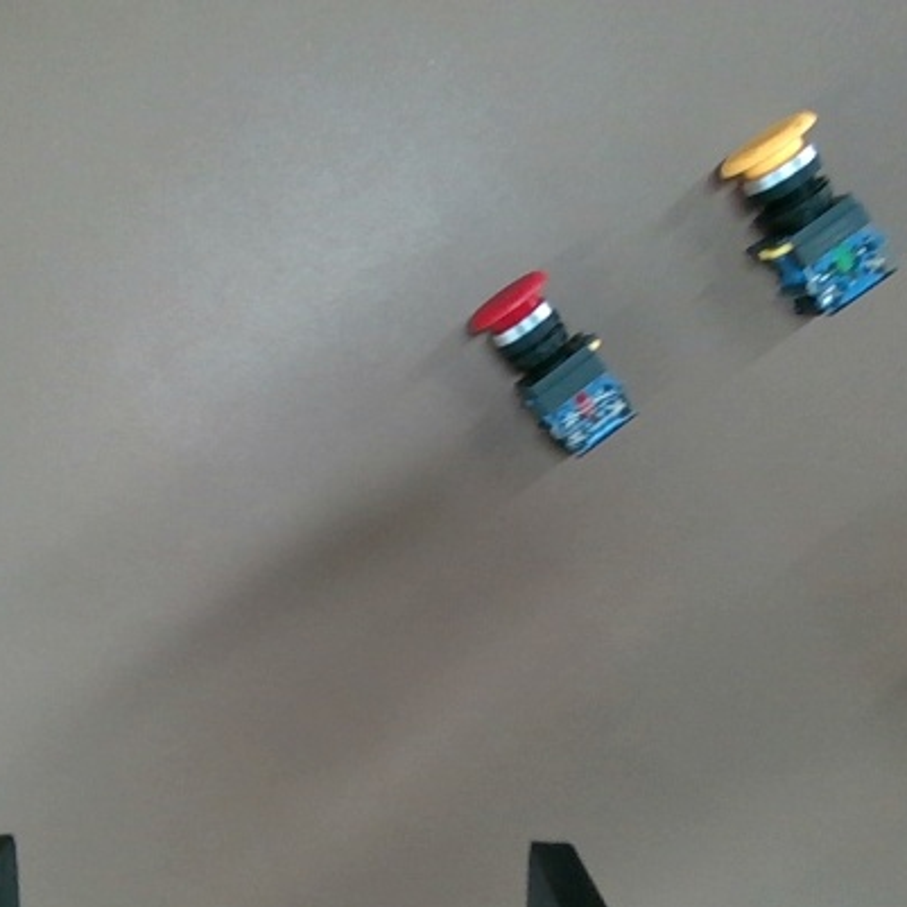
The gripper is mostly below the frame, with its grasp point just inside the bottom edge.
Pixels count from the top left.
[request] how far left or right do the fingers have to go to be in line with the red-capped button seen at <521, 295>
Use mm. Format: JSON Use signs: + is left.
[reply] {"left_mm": -91}
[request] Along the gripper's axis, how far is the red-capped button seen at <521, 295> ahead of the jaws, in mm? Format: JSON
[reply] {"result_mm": 227}
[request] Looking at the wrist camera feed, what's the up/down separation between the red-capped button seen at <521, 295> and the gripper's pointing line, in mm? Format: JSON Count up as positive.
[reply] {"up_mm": 142}
